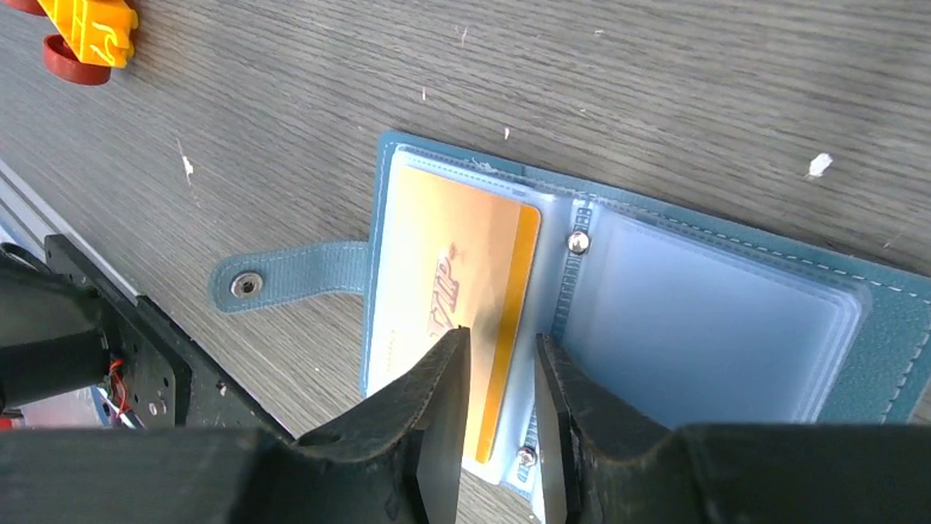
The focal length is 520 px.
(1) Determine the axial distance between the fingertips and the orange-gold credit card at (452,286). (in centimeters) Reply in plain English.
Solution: 2cm along the approach axis.
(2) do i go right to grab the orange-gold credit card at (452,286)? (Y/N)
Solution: N.
